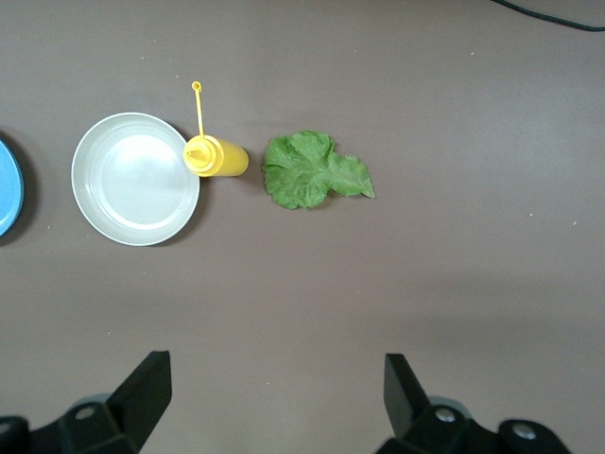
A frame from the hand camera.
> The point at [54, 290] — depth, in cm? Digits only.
60.4
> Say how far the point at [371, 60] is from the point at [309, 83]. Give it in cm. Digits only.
9.6
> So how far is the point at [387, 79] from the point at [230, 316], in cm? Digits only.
43.6
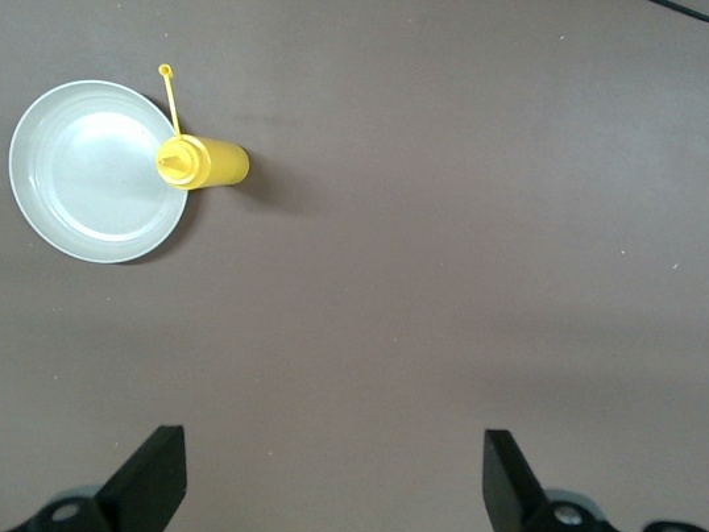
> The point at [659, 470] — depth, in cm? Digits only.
62.1
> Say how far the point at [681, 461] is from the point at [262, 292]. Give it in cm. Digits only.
55.5
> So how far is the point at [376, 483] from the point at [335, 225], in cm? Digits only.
32.7
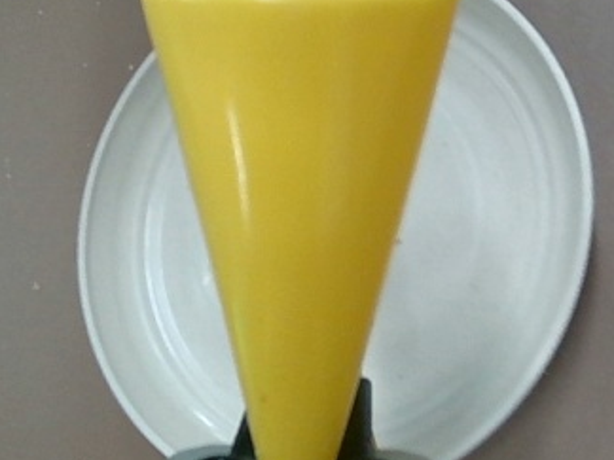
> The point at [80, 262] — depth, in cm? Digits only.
29.6
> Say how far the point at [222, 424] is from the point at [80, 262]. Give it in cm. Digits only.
8.6
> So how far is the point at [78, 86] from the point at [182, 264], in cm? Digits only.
11.7
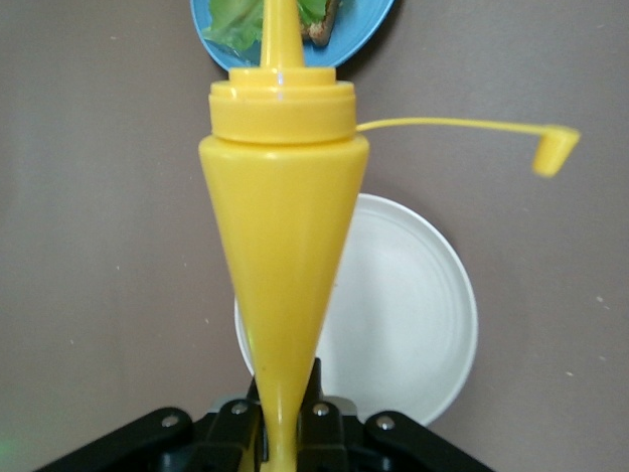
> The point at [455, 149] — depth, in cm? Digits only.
30.7
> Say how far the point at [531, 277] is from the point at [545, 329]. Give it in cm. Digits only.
4.0
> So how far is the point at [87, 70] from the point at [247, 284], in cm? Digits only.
45.5
